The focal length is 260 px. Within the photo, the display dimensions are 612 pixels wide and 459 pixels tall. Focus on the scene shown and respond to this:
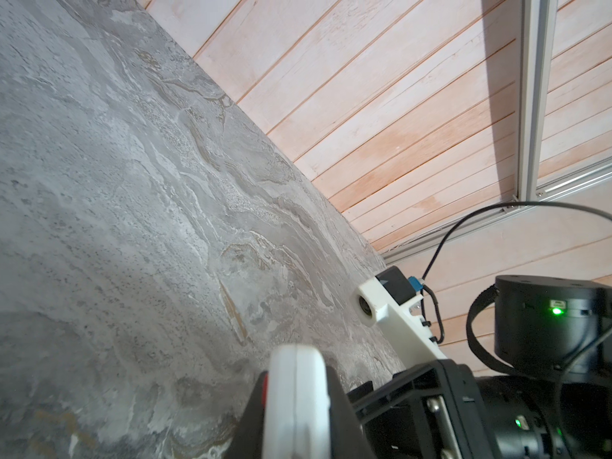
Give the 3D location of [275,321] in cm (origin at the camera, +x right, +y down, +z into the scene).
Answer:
(-3.1, 8.4, 24.7)

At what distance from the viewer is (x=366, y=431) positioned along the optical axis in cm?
17.4

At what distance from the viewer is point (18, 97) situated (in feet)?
0.458

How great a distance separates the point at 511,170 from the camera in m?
0.634

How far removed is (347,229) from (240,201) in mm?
346

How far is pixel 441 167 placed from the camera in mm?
591

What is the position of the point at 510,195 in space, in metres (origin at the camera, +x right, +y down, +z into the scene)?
(0.530, -0.082, 0.697)

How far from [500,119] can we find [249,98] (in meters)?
0.478

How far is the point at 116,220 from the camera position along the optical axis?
0.518 ft

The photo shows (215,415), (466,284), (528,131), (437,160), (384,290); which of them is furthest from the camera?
(466,284)

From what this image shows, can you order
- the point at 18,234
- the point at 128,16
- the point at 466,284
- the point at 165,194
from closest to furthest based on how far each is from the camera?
the point at 18,234 → the point at 165,194 → the point at 128,16 → the point at 466,284

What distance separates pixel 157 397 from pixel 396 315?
17.4 centimetres

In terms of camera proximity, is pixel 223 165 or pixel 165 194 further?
pixel 223 165

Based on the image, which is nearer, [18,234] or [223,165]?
[18,234]

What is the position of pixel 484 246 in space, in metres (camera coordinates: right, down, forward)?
(0.481, 0.044, 0.716)

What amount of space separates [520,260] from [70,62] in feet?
2.860

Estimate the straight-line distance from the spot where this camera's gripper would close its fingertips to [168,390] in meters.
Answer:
0.097

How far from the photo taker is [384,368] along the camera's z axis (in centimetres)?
43.8

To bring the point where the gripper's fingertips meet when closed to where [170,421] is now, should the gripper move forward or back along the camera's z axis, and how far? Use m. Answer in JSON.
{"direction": "forward", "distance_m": 0.045}

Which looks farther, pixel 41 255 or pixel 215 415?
pixel 215 415

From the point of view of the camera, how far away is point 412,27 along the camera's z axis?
1.226ft

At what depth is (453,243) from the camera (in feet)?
2.498

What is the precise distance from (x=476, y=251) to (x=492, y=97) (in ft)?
1.288

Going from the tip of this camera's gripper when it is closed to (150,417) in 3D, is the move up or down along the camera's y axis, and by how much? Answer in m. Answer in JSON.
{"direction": "down", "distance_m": 0.040}

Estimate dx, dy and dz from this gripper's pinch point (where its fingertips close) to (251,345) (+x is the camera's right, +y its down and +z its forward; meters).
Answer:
(-0.041, 0.037, 0.118)

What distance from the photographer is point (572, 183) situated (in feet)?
2.115

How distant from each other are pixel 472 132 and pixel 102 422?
0.654 metres
